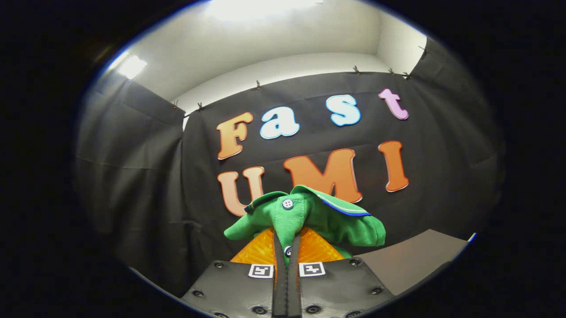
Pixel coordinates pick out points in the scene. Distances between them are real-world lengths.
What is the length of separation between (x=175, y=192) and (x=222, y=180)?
357mm

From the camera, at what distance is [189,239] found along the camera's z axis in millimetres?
613

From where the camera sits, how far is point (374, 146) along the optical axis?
671 millimetres

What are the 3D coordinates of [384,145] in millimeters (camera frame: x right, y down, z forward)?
(574, -90, 658)

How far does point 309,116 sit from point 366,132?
356 millimetres

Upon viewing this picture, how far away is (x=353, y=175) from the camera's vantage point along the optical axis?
2.160 feet

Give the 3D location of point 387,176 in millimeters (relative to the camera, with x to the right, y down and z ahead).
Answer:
(557, 107, 611)

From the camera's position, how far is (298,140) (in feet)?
2.583

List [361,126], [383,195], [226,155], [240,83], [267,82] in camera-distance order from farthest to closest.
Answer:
[240,83] → [267,82] → [226,155] → [361,126] → [383,195]

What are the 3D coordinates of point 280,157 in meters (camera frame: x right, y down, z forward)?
(-0.011, -0.011, 0.778)

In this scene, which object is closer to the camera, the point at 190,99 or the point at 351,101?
the point at 351,101

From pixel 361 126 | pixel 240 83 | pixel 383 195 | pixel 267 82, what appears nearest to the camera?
pixel 383 195

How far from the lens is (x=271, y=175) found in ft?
2.473

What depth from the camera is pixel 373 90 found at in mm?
769

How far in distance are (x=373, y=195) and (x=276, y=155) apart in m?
0.583

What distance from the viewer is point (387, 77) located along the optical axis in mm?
775

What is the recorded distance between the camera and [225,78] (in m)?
1.719

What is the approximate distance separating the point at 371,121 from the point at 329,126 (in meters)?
0.274

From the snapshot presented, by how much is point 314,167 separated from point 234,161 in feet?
1.544

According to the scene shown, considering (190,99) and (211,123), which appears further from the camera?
(190,99)

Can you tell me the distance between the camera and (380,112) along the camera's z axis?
0.715 metres

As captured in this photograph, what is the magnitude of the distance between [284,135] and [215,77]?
2118 millimetres

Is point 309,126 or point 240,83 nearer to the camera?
point 309,126
